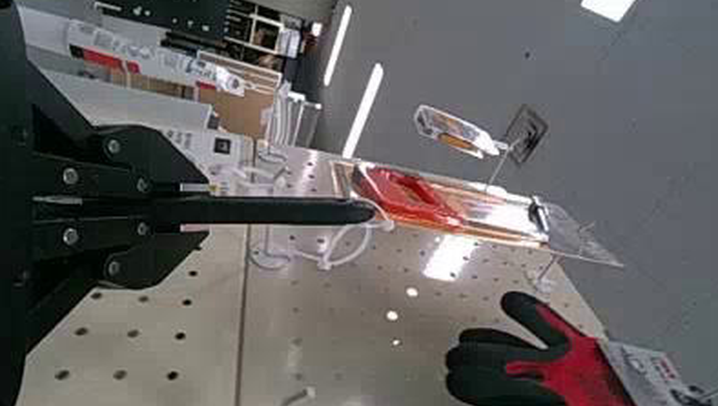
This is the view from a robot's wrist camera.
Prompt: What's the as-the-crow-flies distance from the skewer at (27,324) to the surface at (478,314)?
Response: I can't tell, because I don't see any skewer.

